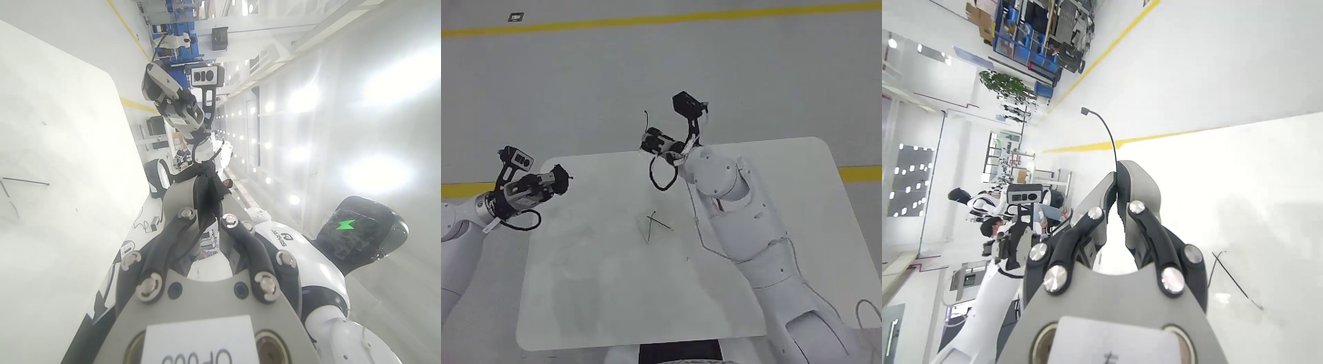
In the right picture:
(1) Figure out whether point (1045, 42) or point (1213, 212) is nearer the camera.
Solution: point (1213, 212)
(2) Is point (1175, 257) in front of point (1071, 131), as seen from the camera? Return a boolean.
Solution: True
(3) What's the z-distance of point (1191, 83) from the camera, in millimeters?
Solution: 1156
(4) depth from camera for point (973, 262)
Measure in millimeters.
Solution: 4626
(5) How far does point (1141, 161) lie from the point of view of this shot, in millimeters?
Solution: 491
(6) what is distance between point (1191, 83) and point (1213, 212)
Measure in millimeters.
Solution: 1191
